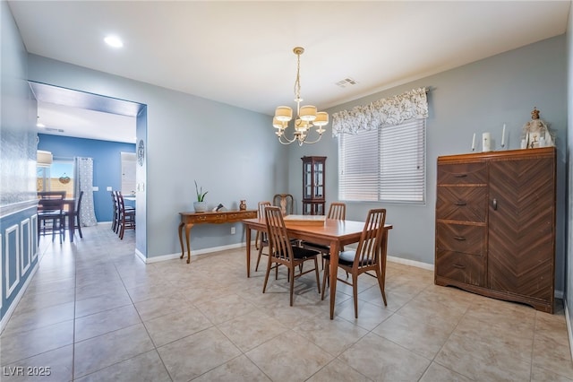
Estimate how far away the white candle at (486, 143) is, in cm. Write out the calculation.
Opposite edges: (486, 132), (486, 151)
Physical size: about 20.8 cm
Size in the image = 151 - 132 = 19 px
Focal length: about 250 px
Distance = focal length * physical size / size in the image = 250 * 20.8 / 19 = 273.7 cm
